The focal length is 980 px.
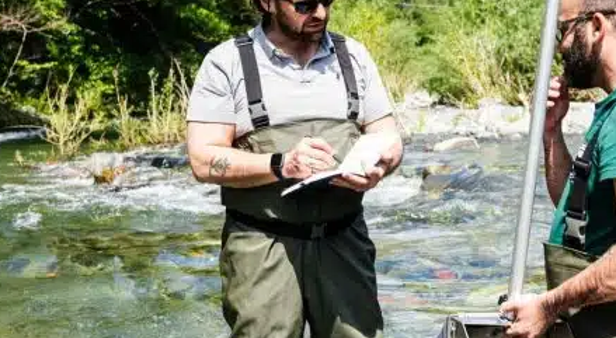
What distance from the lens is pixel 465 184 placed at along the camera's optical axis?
11910mm

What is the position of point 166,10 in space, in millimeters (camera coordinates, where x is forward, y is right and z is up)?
(31535, -4532, 5078)

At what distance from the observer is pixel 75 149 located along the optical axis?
54.3 ft

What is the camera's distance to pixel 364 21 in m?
26.9

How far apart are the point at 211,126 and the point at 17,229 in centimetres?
727

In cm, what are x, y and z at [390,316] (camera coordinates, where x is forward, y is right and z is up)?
(637, 54, -96)

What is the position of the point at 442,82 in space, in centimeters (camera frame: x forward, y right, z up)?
(2433, 337, 217)

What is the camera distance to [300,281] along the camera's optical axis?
338 cm

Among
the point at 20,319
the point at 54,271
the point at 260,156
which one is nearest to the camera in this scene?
the point at 260,156

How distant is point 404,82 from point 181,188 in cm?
1318

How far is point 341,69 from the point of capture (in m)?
3.42

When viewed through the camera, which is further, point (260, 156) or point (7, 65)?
point (7, 65)

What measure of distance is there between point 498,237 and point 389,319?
3.05 meters

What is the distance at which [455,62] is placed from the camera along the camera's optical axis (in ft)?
71.8

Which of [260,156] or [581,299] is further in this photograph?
[260,156]

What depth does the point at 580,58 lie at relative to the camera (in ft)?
8.59

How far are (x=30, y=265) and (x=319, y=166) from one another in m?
5.70

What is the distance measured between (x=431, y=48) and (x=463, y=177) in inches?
516

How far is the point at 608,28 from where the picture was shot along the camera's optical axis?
2.54 m

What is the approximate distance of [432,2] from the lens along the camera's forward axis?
78356 mm

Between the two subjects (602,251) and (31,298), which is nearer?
(602,251)

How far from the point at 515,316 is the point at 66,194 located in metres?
10.5

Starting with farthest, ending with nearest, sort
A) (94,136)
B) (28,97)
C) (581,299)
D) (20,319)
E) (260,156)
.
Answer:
(28,97) > (94,136) > (20,319) > (260,156) > (581,299)
